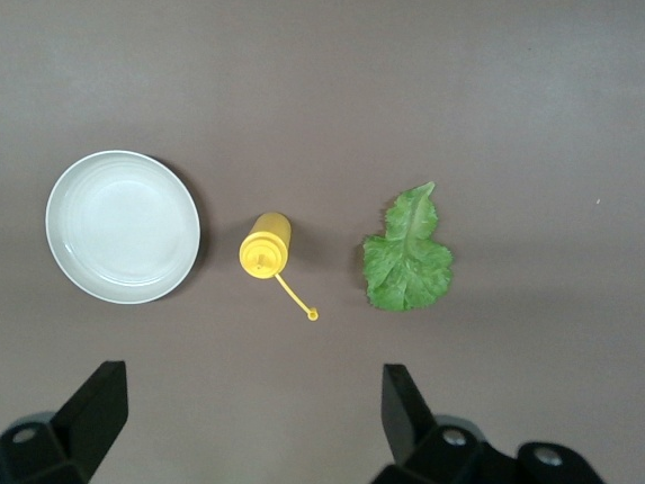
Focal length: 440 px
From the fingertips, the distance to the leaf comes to 42.0 centimeters.
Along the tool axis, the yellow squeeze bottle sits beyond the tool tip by 25.4 centimeters.
